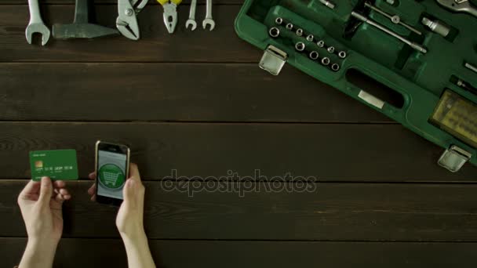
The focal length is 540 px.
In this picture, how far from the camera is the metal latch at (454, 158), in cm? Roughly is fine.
Depth: 98 cm.
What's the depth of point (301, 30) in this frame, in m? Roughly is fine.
Roughly 0.96 m from the viewpoint.
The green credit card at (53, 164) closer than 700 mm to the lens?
Nope.
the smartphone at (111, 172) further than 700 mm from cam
Yep.
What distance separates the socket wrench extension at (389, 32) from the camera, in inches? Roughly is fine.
Somewhere near 37 in.
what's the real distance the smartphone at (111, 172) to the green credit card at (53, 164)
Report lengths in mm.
They're about 109 mm apart.
